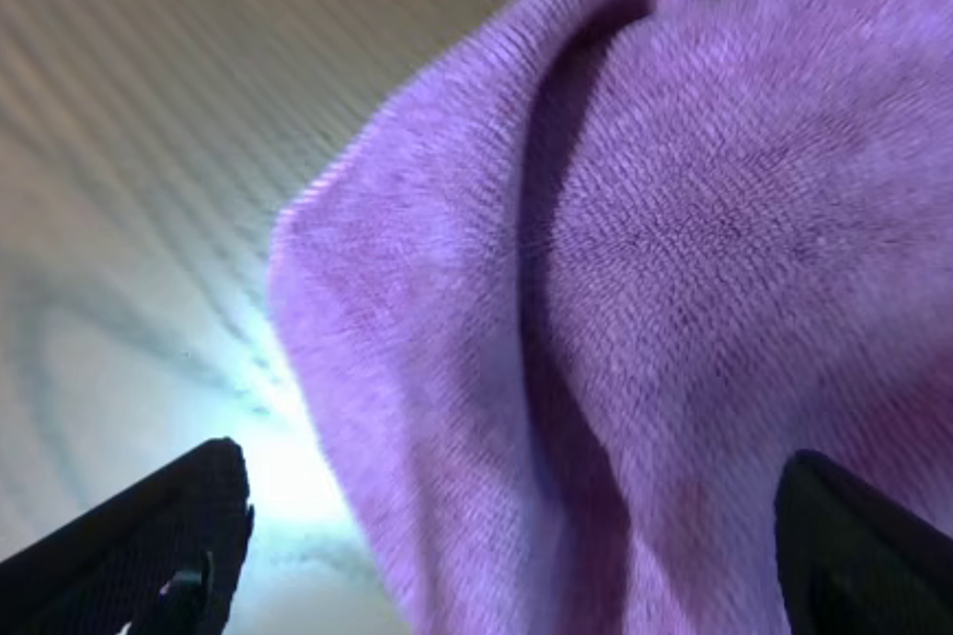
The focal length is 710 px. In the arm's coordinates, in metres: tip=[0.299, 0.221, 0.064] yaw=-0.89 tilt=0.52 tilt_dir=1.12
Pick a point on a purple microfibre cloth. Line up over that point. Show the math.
Purple microfibre cloth: at (789, 213)
Going straight down, the gripper lands at: (569, 419)
Error right in the image: about 0.042 m
Error up in the image: about 0.042 m
Image right, in the arm's axes = (cos(yaw), sin(yaw)) = (cos(-0.89), sin(-0.89)) = (0.629, -0.777)
Image up, in the arm's axes = (-sin(yaw), cos(yaw)) = (0.777, 0.629)
Move = error right * image right + error up * image up = 0.042 * (0.629, -0.777) + 0.042 * (0.777, 0.629) = (0.059, -0.006) m
Goal = tip + move = (0.299, 0.221) + (0.059, -0.006) = (0.358, 0.215) m
Distance to move = sqrt(0.059^2 + (-0.006)^2) = 0.059 m
Lined up to begin with (within 0.02 m)? 0.059 >= 0.02, so no
